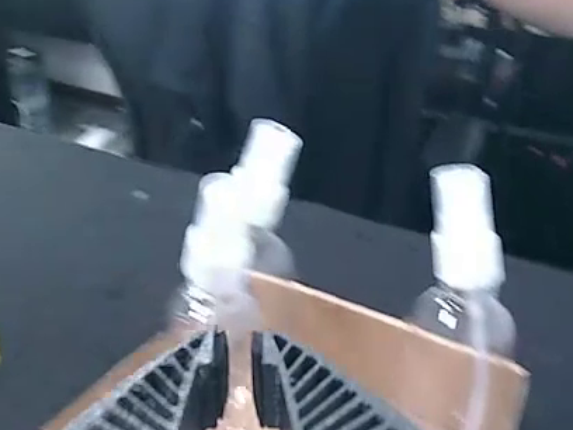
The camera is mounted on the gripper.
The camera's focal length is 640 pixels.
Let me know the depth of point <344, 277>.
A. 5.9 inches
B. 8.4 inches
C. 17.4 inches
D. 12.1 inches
C
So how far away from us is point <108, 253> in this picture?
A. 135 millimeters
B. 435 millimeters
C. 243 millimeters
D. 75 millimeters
B
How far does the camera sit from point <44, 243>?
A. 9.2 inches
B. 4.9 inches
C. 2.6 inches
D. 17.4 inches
D
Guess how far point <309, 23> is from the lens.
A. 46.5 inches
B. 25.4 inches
B
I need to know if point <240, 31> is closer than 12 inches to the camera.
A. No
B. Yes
A
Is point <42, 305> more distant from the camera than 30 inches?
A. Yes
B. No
B
